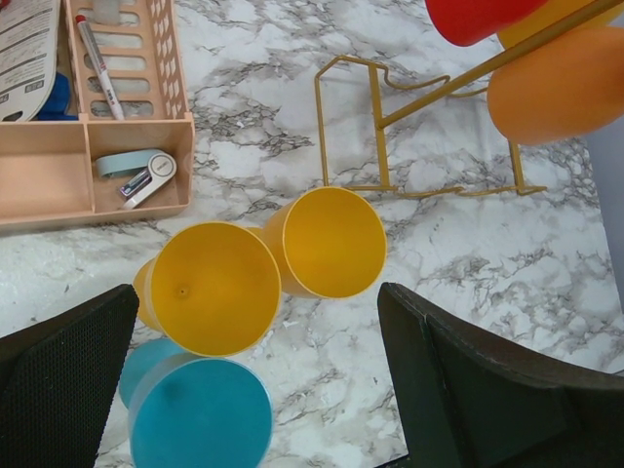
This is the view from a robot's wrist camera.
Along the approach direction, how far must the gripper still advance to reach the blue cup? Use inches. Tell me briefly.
0.2 in.
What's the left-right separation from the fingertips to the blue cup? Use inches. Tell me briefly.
1.6 in left or so.
